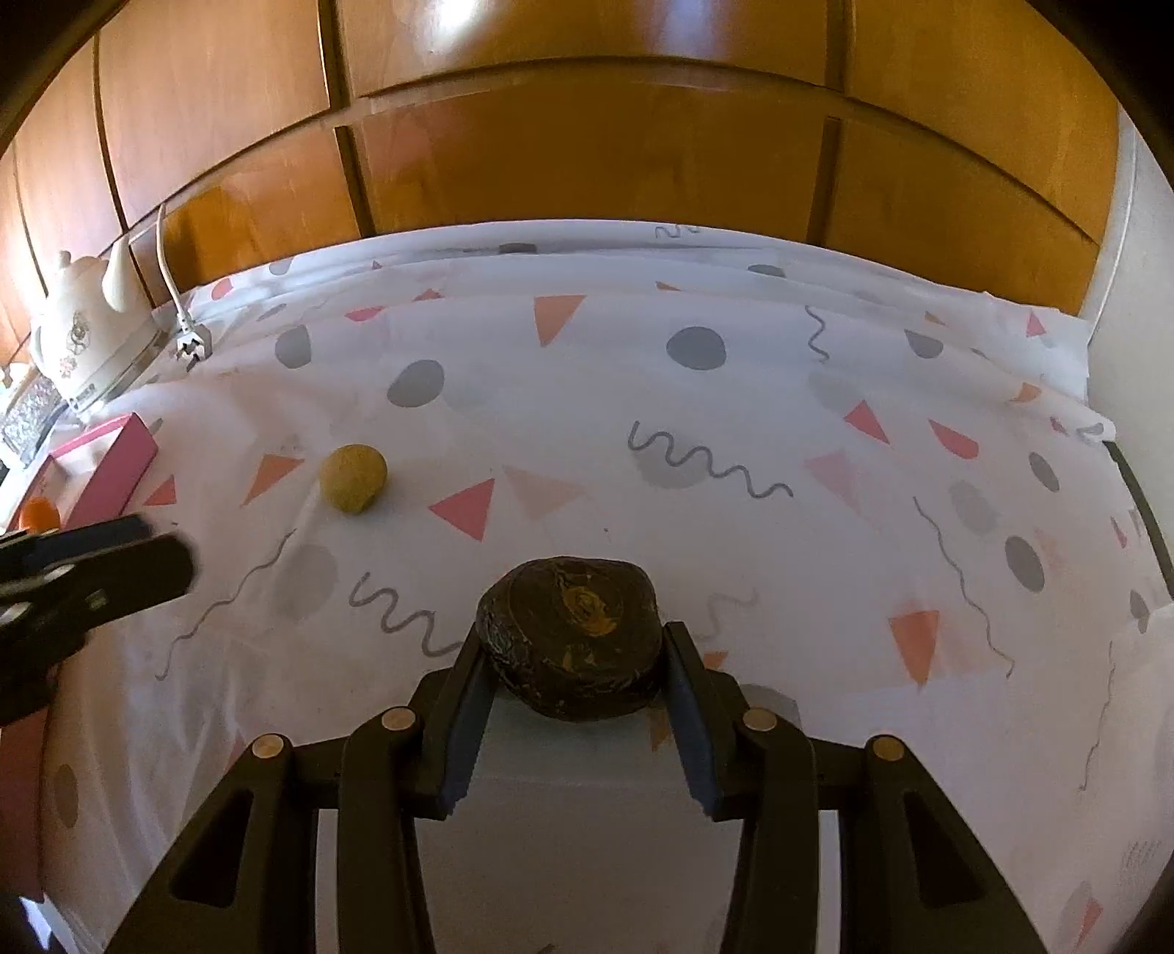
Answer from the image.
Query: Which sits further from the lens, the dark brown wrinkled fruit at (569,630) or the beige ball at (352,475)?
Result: The beige ball
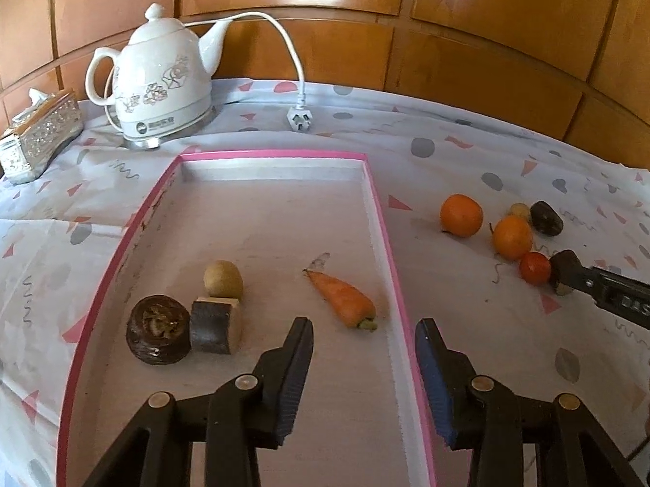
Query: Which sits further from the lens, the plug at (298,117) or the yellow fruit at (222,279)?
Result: The plug
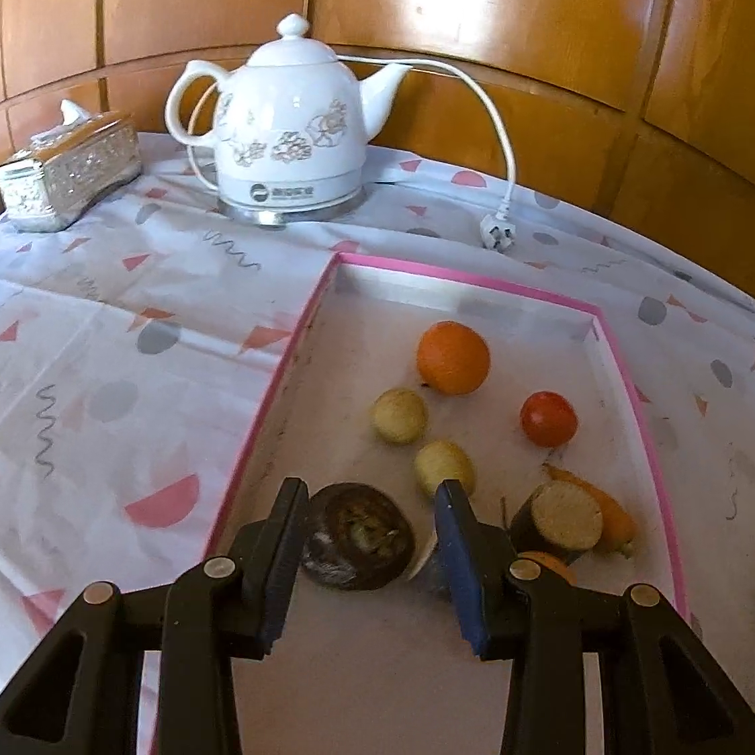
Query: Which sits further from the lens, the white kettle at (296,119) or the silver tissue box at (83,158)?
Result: The silver tissue box
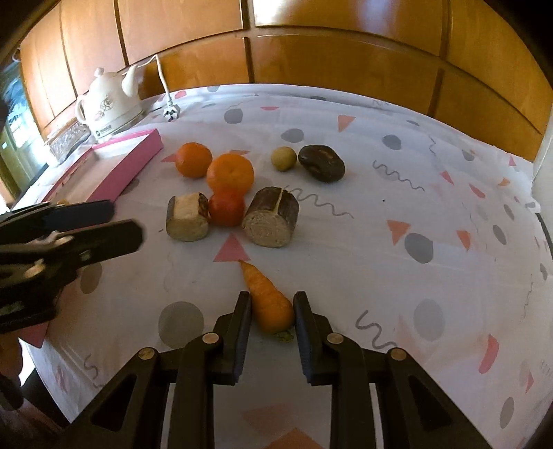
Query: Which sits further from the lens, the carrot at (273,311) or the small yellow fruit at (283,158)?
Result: The small yellow fruit
